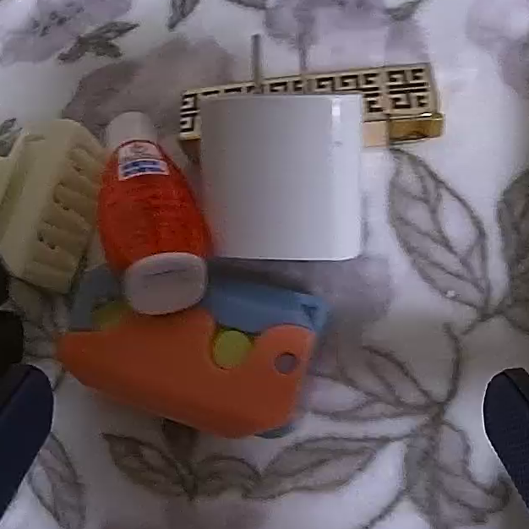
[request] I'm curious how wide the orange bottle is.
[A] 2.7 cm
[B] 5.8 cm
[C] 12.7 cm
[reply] [A] 2.7 cm
